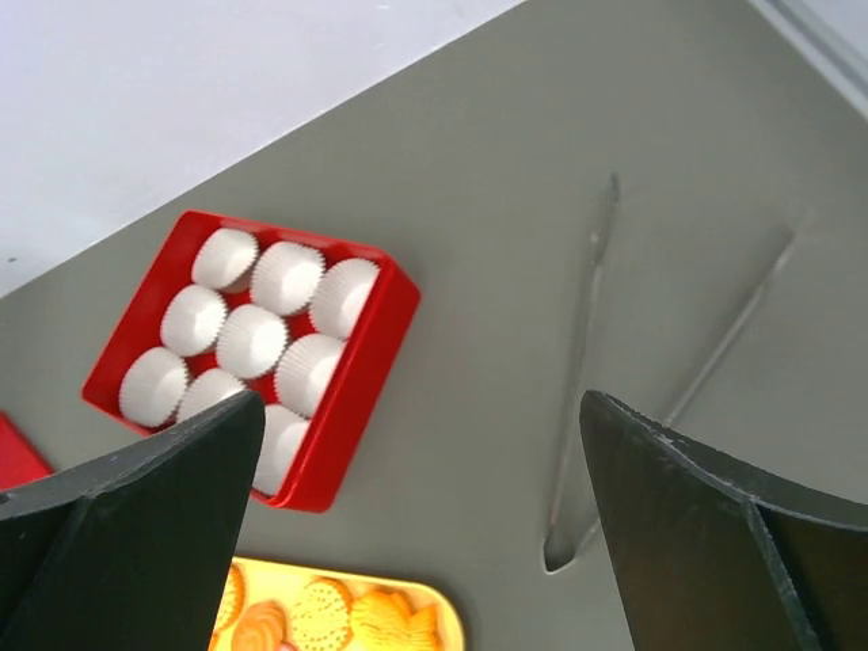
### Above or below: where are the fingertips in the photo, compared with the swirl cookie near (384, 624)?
above

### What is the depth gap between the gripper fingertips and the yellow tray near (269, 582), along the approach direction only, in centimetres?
2.9

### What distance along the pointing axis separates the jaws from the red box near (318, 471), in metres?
0.085

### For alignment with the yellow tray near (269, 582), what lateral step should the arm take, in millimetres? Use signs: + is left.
119

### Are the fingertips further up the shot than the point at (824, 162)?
no

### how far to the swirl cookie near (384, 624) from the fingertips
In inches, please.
10.0

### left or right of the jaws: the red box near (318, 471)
left

